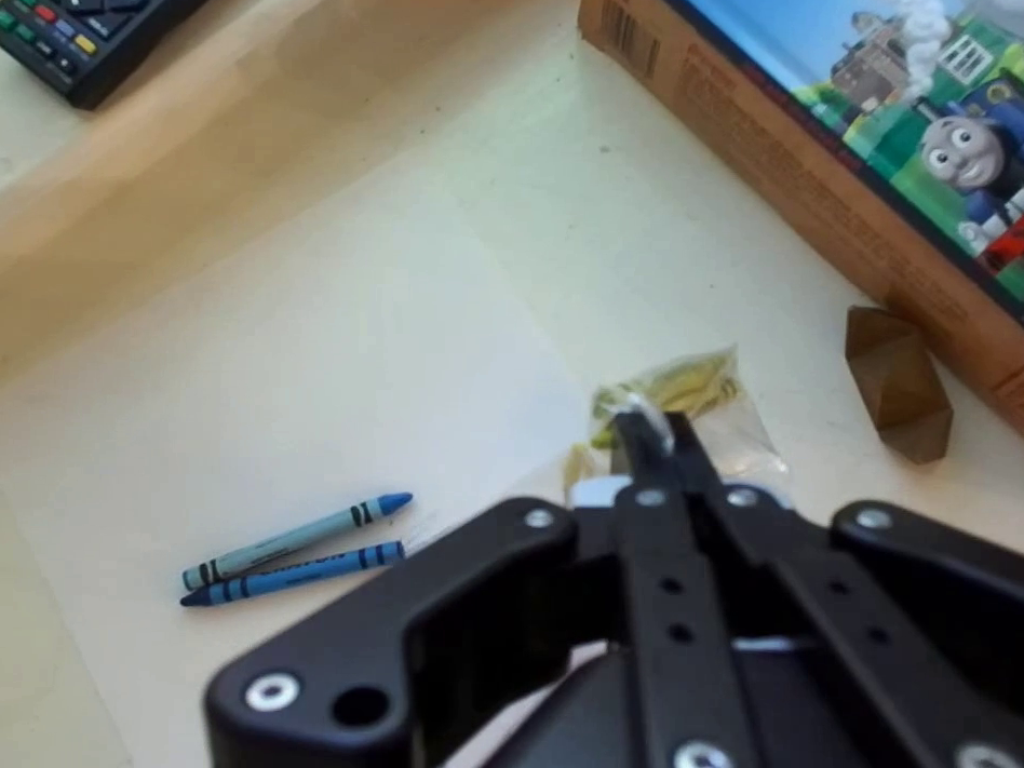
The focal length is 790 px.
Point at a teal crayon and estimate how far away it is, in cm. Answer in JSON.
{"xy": [364, 512], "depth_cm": 30.3}
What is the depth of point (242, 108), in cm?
35.6
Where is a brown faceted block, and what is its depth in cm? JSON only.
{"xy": [888, 355], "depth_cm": 30.1}
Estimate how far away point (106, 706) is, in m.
0.297
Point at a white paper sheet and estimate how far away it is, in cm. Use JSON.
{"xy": [340, 375], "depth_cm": 32.4}
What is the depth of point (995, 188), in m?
0.268
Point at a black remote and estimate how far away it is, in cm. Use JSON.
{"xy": [81, 35], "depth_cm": 26.2}
